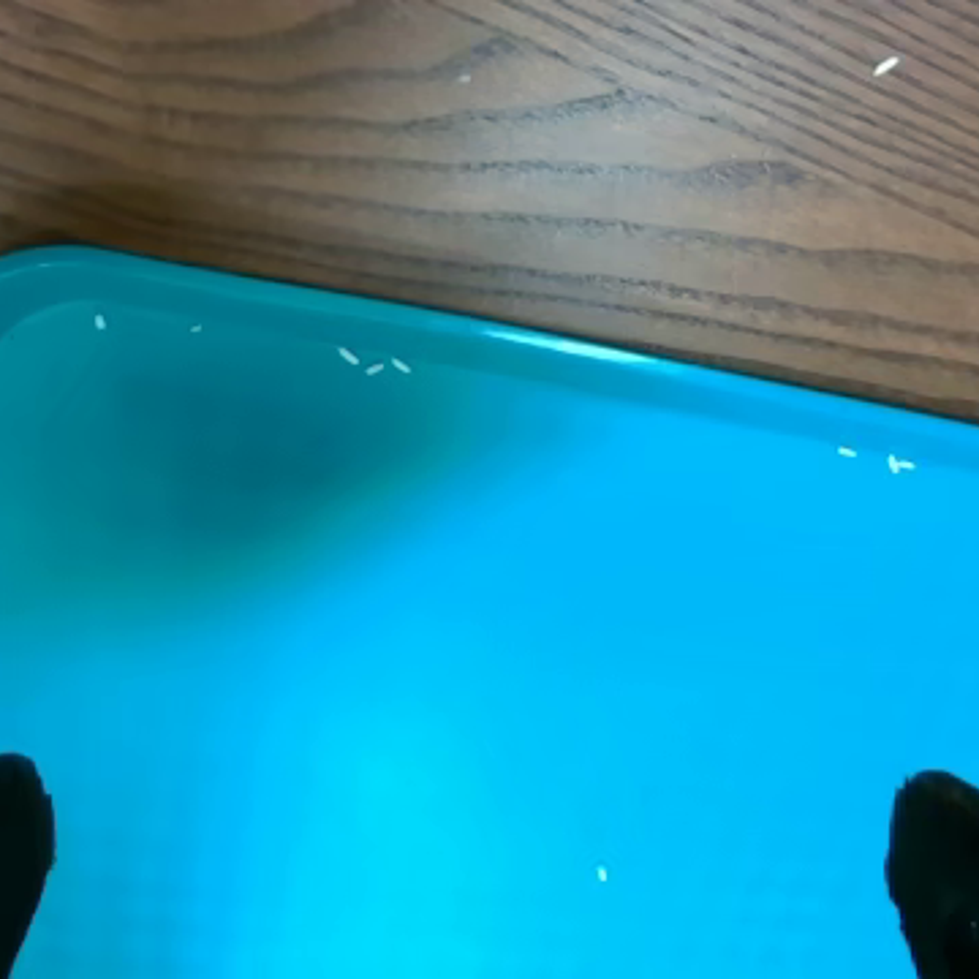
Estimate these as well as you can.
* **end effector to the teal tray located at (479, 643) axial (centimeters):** 15.3
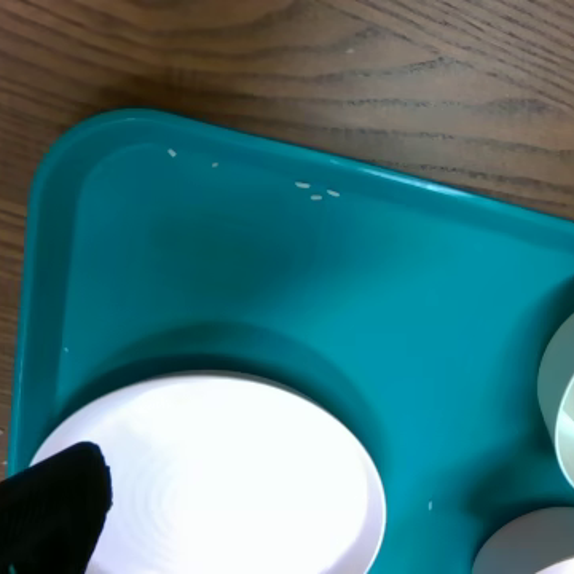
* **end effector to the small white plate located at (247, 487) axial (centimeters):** 13.8
